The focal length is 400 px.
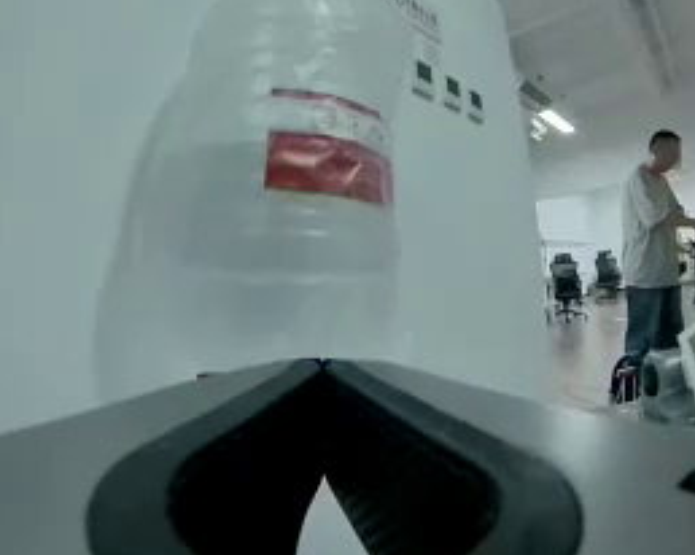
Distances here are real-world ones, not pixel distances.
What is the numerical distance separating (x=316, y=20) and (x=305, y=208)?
0.20m

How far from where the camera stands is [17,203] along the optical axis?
0.37 metres

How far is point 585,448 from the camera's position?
70mm

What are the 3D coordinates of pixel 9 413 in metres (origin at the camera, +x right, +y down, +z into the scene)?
(-0.353, 0.169, 0.370)

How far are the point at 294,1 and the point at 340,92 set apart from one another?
4.44 inches

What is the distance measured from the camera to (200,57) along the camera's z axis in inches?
14.89

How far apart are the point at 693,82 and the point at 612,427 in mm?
7239

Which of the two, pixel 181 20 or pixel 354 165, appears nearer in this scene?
pixel 354 165

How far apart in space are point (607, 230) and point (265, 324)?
261.91 inches

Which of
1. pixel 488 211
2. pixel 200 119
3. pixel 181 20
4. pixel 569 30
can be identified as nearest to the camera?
pixel 200 119

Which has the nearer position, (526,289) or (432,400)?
(432,400)

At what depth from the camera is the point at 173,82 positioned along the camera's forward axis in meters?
0.49

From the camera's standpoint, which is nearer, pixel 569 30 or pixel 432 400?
pixel 432 400

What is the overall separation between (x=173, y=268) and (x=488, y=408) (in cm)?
37.7

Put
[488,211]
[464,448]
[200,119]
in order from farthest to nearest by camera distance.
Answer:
[488,211] → [200,119] → [464,448]

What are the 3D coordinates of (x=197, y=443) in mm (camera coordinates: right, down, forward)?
(-27, 32, 76)

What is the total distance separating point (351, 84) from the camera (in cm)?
39.5

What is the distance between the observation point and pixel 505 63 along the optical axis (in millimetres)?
1433

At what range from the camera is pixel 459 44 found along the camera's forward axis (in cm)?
113.7

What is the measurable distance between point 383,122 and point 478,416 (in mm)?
418

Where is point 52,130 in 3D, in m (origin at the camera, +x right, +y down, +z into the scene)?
(-0.345, -0.151, 0.384)

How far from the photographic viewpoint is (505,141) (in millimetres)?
1346

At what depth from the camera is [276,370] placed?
0.351 ft
